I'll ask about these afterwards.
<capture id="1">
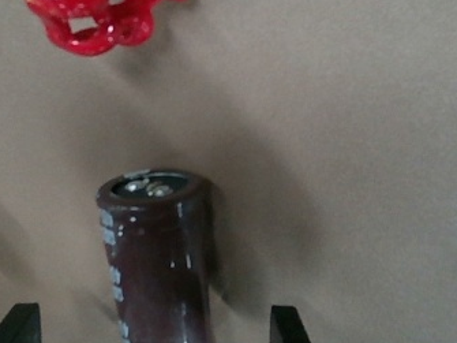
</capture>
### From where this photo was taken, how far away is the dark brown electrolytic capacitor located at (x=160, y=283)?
The camera is 140 mm from the dark brown electrolytic capacitor located at (x=160, y=283).

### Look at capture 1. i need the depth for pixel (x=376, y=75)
Approximately 143 mm.

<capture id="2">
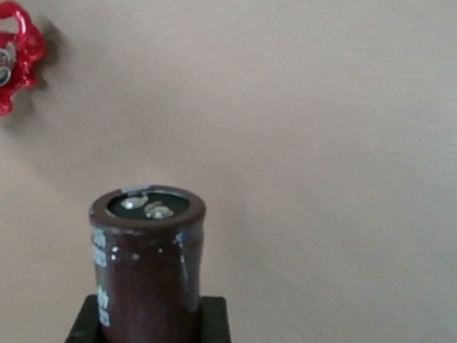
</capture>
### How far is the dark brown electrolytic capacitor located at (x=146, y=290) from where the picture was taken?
The depth is 129 mm.

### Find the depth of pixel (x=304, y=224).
It's about 233 mm away.

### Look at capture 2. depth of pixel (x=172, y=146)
I'd say 227 mm.

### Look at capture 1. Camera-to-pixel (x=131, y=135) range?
Somewhere near 156 mm.

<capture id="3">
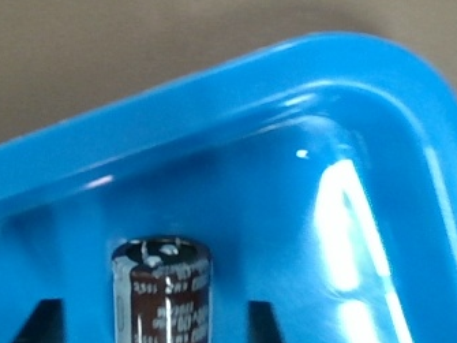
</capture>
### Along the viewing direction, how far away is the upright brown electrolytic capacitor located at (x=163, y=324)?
The upright brown electrolytic capacitor located at (x=163, y=324) sits about 151 mm away.

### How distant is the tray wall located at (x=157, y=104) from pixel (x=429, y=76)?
approx 67 mm

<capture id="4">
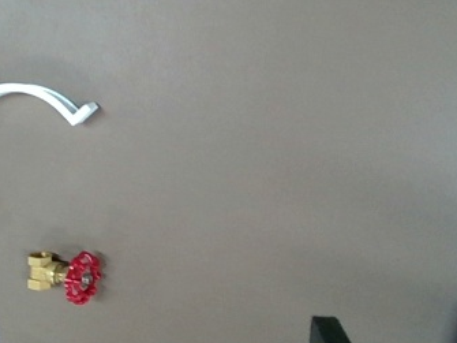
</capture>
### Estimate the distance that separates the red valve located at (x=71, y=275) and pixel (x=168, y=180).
roughly 131 mm

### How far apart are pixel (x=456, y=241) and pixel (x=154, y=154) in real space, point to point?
Roughly 305 mm in a straight line.

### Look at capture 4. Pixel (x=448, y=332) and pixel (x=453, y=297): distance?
Roughly 36 mm in a straight line.

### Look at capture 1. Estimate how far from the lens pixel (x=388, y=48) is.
140 mm, roughly.

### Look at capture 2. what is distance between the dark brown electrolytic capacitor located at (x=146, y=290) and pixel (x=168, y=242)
13 mm

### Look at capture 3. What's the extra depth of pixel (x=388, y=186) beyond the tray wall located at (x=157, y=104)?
Just about 29 mm.

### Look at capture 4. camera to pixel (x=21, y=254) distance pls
Around 552 mm.

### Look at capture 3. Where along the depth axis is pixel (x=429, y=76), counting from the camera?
Looks like 131 mm.

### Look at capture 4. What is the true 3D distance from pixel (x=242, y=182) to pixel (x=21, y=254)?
The distance is about 247 mm.

